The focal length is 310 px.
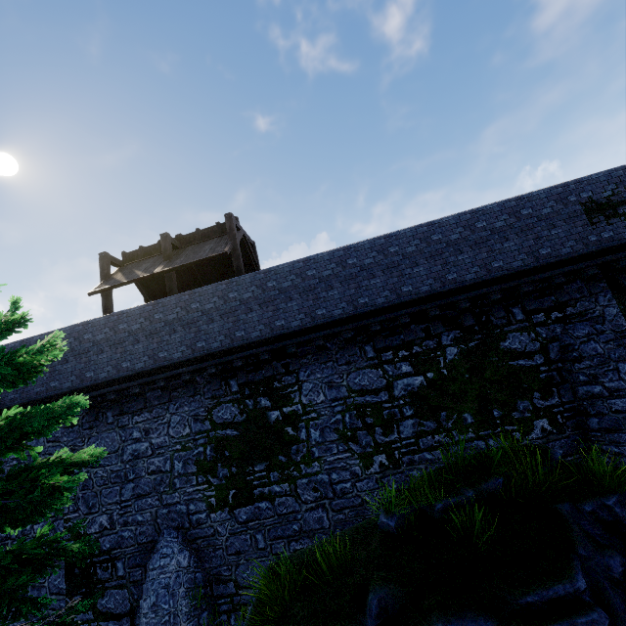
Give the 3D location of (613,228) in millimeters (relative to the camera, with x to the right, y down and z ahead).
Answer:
(9557, -2688, 9945)

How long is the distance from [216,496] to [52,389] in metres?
7.51

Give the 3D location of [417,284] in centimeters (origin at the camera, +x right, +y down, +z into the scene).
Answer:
(351, -97, 1055)

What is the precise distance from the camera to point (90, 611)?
34.2 feet

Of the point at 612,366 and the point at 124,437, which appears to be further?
the point at 124,437

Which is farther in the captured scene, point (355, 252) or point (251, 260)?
point (251, 260)

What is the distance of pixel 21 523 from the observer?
3781 millimetres

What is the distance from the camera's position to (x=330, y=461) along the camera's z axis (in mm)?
10250

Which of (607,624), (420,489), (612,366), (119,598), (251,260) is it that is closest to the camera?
(607,624)

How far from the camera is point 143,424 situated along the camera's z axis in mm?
11523

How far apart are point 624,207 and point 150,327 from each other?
1668cm

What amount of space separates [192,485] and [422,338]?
936 cm

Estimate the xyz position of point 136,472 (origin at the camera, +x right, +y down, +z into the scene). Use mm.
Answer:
(-6306, 5712, 11180)

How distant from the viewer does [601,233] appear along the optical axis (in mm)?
9977

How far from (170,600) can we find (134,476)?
393 centimetres

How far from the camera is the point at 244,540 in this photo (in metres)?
10.1

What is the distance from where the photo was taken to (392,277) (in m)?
10.7

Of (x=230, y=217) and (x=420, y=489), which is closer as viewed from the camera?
(x=420, y=489)

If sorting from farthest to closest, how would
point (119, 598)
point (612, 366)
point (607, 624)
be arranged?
point (119, 598), point (612, 366), point (607, 624)

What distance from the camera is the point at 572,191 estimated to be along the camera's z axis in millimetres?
10398

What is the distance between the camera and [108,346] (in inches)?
468

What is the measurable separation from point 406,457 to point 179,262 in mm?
10982

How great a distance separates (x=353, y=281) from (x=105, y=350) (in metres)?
9.69
